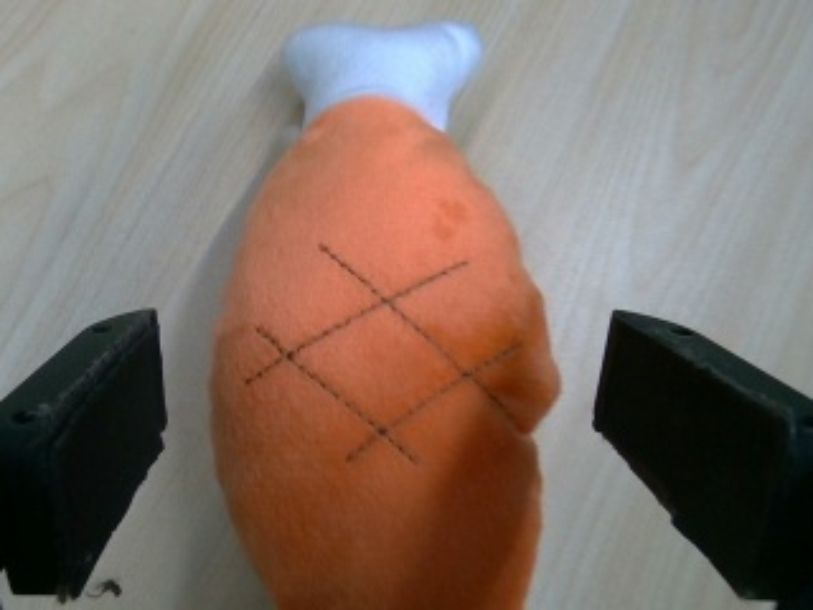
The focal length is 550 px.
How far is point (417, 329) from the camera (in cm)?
10.8
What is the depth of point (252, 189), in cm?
16.2
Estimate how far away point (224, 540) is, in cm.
14.6
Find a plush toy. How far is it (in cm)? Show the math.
Pixel: (382, 387)
Endpoints: (222, 316), (542, 316)
Size in the image = 542 - 222 = 320 px
Real size: about 6.7 cm
Distance = focal length * real size / size in the image = 550 * 6.7 / 320 = 11.5 cm
